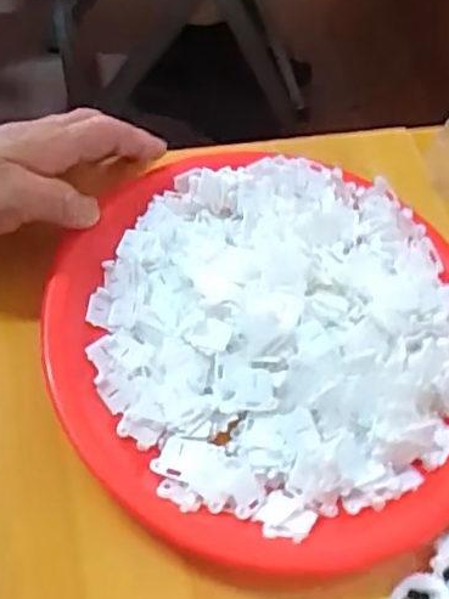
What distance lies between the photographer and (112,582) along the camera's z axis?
355mm

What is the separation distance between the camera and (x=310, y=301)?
0.381 m

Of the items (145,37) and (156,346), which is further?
(145,37)

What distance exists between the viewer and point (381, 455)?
36.6 centimetres

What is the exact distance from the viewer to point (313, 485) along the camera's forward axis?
358mm

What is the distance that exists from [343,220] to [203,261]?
84mm

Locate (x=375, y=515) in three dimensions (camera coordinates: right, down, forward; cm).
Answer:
(6.9, 10.1, 36.2)

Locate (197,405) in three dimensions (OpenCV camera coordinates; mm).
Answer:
(-14, 51, 367)

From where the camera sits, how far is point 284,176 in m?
0.433

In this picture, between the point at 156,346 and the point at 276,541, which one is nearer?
the point at 276,541

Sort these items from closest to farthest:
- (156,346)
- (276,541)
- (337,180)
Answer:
(276,541) → (156,346) → (337,180)

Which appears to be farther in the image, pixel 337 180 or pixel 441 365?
pixel 337 180

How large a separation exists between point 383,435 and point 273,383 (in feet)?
0.184

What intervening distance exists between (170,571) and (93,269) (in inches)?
6.21

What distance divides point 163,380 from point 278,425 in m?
0.060

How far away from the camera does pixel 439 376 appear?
0.381 m

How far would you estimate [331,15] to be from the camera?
5.001 feet

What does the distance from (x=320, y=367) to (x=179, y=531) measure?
0.104m

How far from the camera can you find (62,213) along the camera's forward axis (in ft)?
1.235

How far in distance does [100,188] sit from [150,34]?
33.44 inches

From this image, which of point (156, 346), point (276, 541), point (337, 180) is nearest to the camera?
point (276, 541)

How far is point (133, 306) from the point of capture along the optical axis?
0.390 metres

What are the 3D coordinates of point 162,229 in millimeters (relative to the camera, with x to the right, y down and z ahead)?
(-35, -40, 416)
